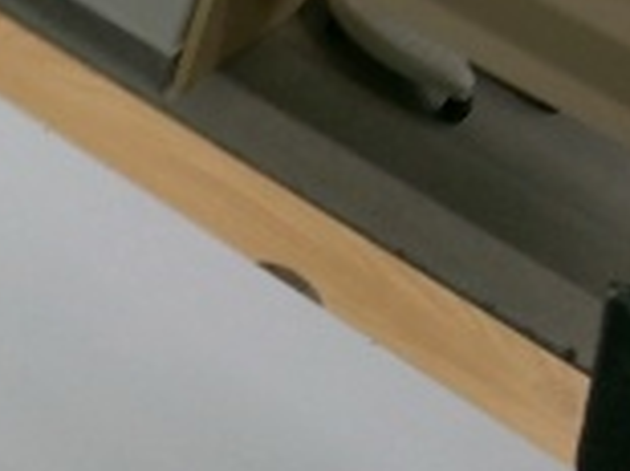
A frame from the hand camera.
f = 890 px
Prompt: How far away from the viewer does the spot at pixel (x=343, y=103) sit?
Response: About 1.845 metres.

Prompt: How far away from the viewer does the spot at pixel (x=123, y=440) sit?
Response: About 0.329 metres.

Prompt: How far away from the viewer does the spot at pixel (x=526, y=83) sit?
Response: About 1.433 metres.

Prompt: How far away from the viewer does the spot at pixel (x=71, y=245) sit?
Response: About 0.395 metres.

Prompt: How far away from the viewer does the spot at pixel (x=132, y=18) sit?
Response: About 1.598 metres.

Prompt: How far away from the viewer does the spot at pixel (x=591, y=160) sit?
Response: About 2.055 metres.

